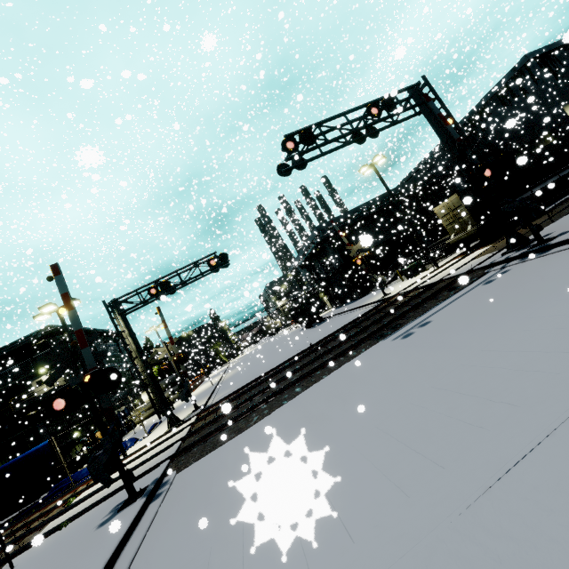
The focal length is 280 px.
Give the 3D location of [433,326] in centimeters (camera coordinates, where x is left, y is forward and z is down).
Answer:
(-490, 936, 139)

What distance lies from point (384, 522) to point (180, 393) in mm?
18129

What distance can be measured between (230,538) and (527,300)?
837cm

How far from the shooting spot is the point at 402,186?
39.4m

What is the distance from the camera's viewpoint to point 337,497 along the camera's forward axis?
408 cm

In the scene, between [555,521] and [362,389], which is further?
[362,389]

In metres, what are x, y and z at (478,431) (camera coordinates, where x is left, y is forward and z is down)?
(-2.61, 3.82, 1.98)

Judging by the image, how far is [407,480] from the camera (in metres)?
3.69

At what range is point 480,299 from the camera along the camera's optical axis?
948cm

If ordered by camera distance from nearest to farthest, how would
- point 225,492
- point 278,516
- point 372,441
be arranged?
point 278,516 → point 372,441 → point 225,492

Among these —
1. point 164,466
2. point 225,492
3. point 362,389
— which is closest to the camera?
point 225,492

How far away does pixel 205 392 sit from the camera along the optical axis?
2769 centimetres

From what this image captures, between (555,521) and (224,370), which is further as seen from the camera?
(224,370)

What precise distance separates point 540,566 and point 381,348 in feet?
26.8

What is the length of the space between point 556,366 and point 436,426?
196 cm

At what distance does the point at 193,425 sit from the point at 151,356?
6.24 m

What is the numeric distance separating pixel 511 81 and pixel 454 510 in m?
52.7

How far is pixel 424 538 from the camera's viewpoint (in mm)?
2857

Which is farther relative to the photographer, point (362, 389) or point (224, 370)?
point (224, 370)

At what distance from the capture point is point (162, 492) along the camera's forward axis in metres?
8.02

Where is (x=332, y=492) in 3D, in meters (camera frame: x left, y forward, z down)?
(-0.71, 4.25, 3.12)

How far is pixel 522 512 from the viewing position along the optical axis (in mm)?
2596

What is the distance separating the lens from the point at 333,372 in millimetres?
10672
